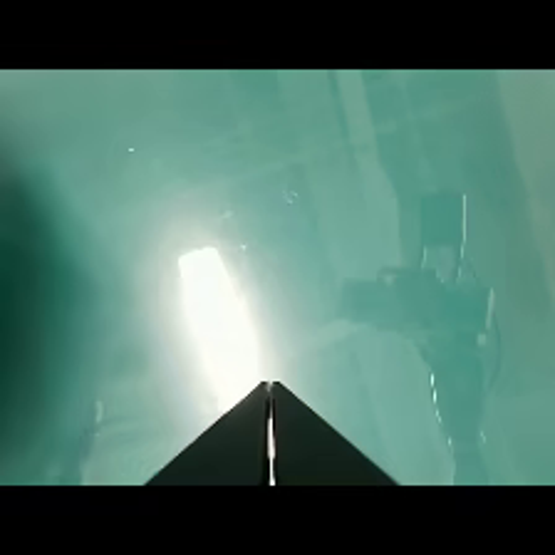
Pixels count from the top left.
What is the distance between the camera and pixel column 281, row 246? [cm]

approx. 32.5 centimetres

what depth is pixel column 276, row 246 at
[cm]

approx. 32.6 centimetres

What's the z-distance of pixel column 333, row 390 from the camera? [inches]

approx. 12.9 inches

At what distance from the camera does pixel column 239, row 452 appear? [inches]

approx. 4.7 inches

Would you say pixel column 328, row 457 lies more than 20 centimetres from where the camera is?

no

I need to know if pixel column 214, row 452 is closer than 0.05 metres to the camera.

no

